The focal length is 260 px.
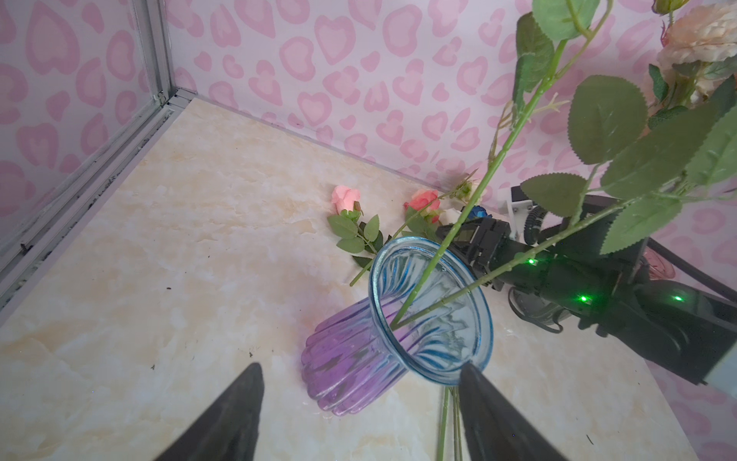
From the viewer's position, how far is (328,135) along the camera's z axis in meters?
0.607

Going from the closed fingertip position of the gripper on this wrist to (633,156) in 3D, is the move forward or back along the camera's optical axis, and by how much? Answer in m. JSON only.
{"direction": "forward", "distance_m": 0.064}

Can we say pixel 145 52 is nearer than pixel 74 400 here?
No

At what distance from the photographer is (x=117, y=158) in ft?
1.332

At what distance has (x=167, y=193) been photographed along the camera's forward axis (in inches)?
15.16

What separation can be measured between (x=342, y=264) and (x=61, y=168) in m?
0.430

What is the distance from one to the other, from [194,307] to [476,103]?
23.91 inches

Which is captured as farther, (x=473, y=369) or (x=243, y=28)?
(x=243, y=28)

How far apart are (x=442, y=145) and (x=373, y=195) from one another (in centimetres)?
21.3

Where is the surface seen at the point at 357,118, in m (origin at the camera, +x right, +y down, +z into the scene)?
(-0.004, -0.232, 0.574)

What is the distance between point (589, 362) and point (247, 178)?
2.510 ft

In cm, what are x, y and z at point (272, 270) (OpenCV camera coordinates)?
(-12.8, 5.6, 38.3)

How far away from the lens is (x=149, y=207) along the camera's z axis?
0.364 meters

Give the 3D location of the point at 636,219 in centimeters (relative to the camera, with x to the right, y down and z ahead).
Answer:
(19.2, -0.7, 17.8)

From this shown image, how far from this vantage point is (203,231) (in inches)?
14.74

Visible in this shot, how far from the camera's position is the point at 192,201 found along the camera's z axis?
39.4cm

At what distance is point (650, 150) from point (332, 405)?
13.15 inches

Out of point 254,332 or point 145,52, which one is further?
point 145,52

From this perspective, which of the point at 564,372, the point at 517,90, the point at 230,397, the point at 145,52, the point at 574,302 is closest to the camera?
the point at 230,397

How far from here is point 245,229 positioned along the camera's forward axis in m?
0.402

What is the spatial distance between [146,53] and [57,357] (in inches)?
18.52

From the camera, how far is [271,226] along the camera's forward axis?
42.4cm

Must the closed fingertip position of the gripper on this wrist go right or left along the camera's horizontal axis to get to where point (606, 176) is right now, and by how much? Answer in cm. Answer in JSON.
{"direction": "right", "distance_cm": 16.2}

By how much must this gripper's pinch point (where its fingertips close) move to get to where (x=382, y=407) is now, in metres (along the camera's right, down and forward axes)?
(0.032, 0.167, 0.245)

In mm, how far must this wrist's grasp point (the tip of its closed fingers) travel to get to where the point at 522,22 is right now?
212

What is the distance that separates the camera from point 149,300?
11.99 inches

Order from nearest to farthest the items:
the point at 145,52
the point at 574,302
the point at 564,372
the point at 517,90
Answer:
1. the point at 517,90
2. the point at 574,302
3. the point at 145,52
4. the point at 564,372
